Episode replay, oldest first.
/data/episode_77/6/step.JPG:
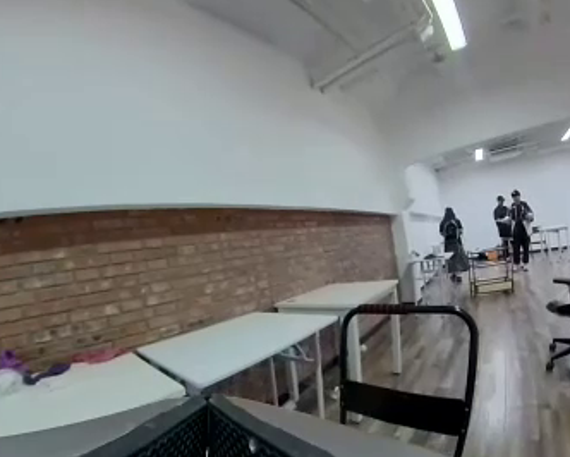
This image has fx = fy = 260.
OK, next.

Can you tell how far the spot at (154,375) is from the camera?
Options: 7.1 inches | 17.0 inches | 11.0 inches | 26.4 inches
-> 26.4 inches
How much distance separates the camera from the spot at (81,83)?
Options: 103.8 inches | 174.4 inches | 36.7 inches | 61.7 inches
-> 36.7 inches
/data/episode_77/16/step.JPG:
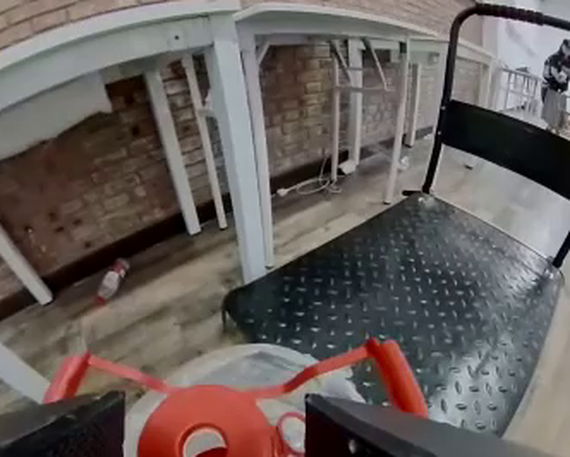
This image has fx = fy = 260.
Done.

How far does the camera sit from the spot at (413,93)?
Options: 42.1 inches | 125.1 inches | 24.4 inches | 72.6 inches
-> 72.6 inches
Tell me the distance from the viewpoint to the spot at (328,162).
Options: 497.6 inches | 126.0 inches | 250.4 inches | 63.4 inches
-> 63.4 inches
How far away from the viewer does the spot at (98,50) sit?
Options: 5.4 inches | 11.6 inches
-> 11.6 inches
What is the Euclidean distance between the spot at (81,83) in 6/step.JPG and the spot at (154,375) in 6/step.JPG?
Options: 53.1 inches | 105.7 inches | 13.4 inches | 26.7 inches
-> 53.1 inches
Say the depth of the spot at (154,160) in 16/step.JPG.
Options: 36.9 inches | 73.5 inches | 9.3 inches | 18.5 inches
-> 36.9 inches
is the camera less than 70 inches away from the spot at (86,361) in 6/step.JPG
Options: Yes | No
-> Yes
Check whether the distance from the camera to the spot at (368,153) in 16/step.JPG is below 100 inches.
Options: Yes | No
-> Yes
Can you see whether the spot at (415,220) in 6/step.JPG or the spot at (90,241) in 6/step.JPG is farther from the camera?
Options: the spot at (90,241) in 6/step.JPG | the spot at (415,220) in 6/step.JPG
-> the spot at (415,220) in 6/step.JPG
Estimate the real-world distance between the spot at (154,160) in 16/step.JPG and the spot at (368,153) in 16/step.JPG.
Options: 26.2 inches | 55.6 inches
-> 55.6 inches
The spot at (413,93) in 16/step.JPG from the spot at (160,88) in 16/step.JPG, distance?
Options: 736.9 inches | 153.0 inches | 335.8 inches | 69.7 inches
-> 69.7 inches
